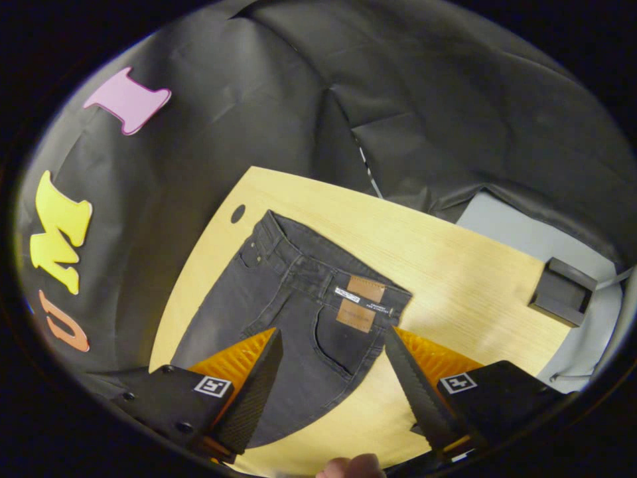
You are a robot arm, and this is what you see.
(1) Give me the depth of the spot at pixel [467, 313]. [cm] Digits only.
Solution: 15.2
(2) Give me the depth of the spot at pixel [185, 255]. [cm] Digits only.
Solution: 55.1
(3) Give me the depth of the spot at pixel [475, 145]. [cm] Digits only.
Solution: 56.7
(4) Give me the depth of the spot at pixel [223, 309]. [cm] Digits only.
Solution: 34.2
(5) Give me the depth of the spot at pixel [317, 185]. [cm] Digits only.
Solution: 36.0
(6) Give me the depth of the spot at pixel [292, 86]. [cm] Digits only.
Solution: 47.2
